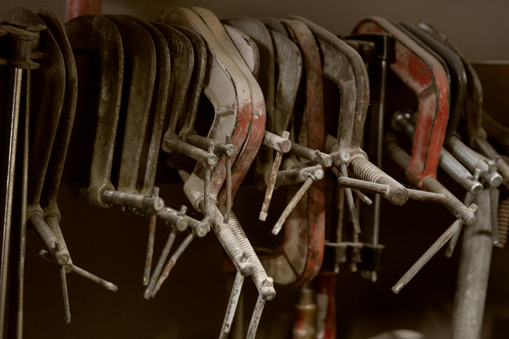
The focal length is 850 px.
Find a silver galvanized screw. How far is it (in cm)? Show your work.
Location: (443, 158)
Edges: (395, 113), (479, 192)
Size in pixels = √((479 - 395)² + (192 - 113)²) = 115 px
Real size ≈ 12.3 cm
Depth = focal length · real size / size in pixels = 850 · 12.3 / 115 = 90.9 cm
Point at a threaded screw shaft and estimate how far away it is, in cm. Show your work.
Location: (133, 200)
Edges: (102, 194), (164, 206)
Size in pixels = √((164 - 102)² + (206 - 194)²) = 63 px
Real size ≈ 5.4 cm
Depth = focal length · real size / size in pixels = 850 · 5.4 / 63 = 72.9 cm
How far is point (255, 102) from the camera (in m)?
0.774
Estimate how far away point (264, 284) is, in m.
0.700
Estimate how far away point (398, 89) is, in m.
1.000
